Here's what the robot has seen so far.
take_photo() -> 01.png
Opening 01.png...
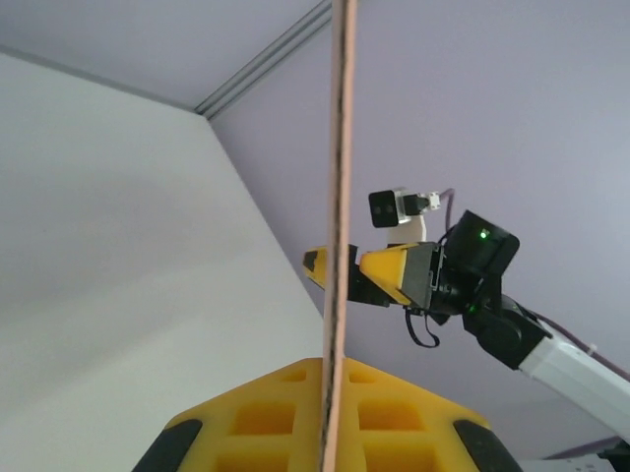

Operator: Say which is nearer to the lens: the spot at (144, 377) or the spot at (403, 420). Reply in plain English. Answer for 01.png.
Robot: The closer one is the spot at (403, 420).
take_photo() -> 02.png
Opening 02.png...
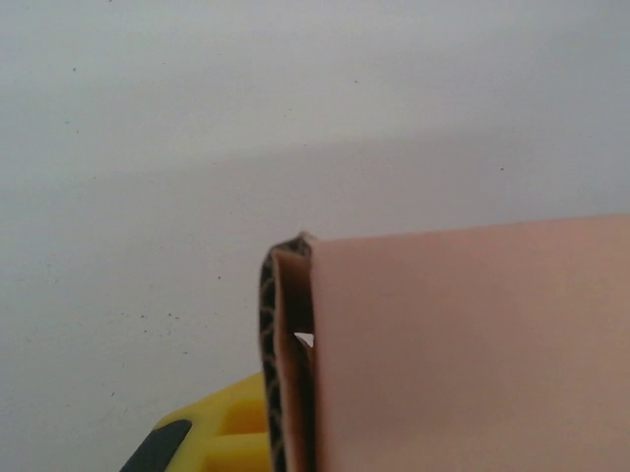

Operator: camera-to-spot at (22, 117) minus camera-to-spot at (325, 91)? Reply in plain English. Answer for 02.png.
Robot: Estimated -2.4 inches.
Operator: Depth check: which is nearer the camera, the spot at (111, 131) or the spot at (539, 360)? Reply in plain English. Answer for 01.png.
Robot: the spot at (539, 360)
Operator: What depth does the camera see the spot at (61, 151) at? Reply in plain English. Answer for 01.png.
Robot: It's roughly 18.7 inches from the lens.
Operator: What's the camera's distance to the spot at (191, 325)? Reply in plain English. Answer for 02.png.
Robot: Estimated at 6.0 inches.
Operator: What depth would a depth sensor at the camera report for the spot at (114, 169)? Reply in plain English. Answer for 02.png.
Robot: Close to 7.0 inches.
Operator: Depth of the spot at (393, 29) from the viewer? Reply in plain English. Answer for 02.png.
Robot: I'd say 11.5 inches.
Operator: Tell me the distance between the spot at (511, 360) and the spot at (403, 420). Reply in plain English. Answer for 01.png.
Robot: Estimated: 14.8 inches.
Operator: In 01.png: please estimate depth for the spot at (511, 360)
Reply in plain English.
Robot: That's 15.2 inches.
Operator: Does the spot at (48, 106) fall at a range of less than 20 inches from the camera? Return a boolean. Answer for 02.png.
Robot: true
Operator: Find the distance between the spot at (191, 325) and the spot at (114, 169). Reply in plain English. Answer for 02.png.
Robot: Close to 3.3 inches.
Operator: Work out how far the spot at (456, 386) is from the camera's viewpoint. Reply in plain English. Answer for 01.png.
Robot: It's 33.6 inches away.
